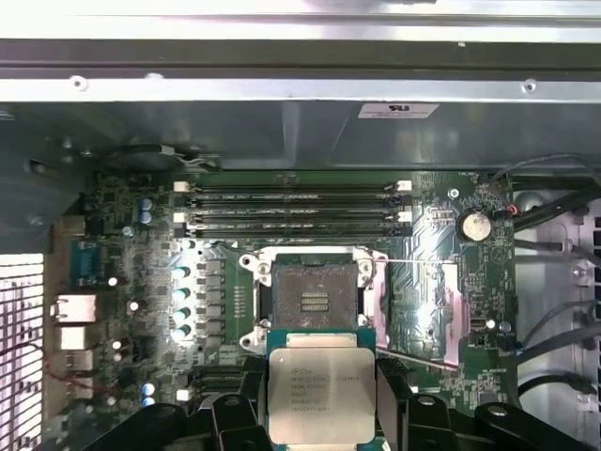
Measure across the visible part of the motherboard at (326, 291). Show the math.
Physical span ≈ 30.3 cm
Endpoints: (59, 303), (513, 283)
Span in the image = √((513 − 59)² + (303 − 283)²) = 454 px
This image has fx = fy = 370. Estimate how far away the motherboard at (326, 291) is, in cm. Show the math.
Distance = focal length × physical span / span in the image = 370 × 30.3 / 454 = 24.7 cm
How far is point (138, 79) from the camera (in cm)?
11.1
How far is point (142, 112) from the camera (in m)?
0.129
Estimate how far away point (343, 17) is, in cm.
11.2
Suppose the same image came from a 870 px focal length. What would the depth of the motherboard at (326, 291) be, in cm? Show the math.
Distance = focal length × physical span / span in the image = 870 × 30.3 / 454 = 58.1 cm
